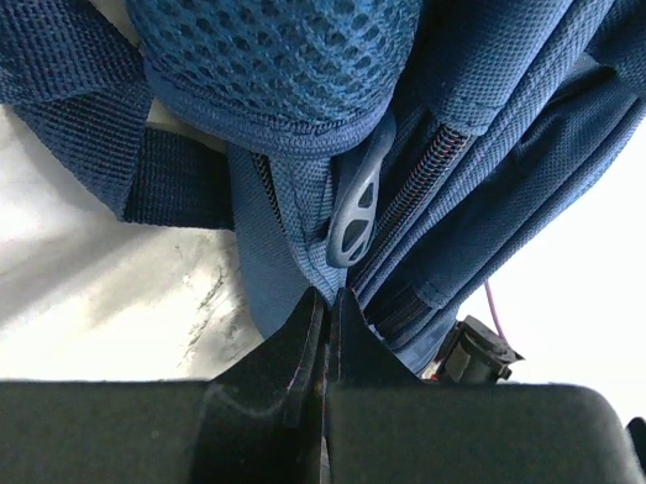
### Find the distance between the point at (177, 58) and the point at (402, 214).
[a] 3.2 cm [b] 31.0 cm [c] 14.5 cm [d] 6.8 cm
d

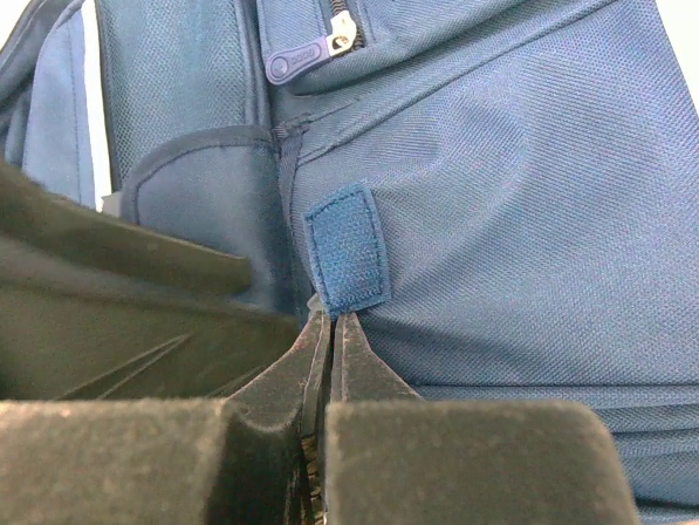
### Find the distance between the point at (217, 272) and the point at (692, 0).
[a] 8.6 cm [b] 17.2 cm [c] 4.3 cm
b

